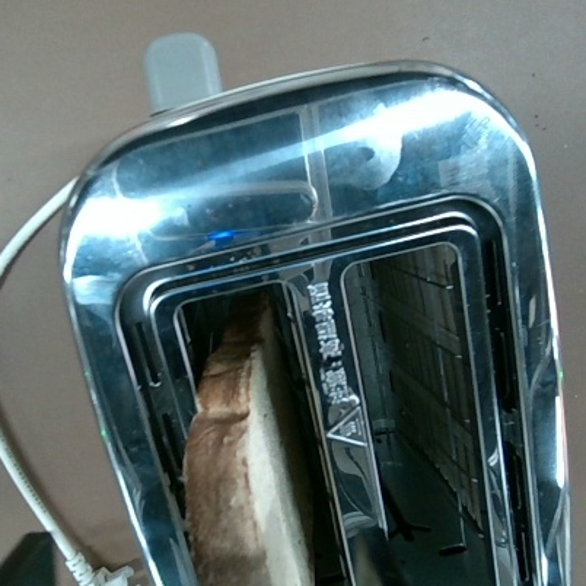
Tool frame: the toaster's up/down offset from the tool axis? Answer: 10.2 cm up.
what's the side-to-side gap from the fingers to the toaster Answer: 4.6 cm to the right.
